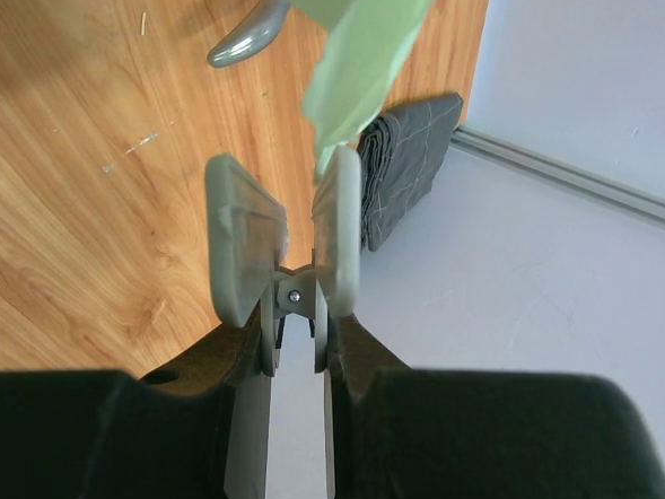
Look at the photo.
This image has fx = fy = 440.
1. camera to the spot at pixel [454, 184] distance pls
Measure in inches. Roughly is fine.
29 inches
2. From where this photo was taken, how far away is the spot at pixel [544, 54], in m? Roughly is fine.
0.62 metres
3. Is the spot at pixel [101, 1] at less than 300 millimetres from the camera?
Yep
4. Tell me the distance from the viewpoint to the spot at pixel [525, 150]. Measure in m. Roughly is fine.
0.73 metres
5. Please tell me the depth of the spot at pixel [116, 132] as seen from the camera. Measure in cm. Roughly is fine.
25 centimetres
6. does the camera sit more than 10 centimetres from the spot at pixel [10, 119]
Yep
